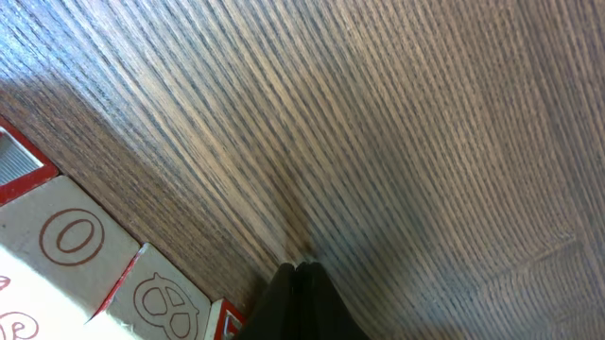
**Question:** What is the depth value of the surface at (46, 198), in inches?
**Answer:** 2.9 in

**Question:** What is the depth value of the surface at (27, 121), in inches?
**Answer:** 3.2 in

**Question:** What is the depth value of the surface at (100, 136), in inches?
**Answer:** 3.3 in

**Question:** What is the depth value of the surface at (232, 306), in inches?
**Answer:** 4.2 in

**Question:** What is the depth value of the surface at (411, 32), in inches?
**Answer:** 3.2 in

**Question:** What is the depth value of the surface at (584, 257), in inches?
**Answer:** 4.6 in

